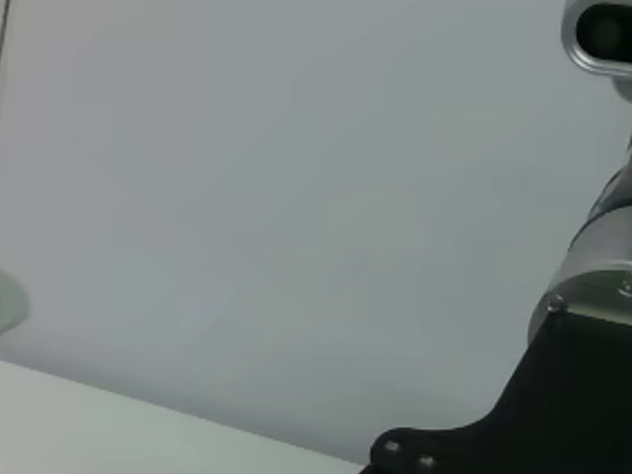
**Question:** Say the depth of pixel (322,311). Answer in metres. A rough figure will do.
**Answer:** approximately 0.84 m

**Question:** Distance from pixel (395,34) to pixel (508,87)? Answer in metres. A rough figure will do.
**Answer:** approximately 0.07 m

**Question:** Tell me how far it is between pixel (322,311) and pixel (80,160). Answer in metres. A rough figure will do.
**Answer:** approximately 0.18 m

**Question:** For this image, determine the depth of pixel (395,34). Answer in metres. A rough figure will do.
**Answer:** approximately 0.81 m

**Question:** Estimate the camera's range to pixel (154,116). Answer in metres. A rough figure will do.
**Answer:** approximately 0.84 m

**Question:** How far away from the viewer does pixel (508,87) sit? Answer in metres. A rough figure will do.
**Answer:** approximately 0.81 m

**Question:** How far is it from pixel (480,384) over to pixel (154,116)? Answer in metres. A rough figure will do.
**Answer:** approximately 0.26 m

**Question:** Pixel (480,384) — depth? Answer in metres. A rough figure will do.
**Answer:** approximately 0.83 m

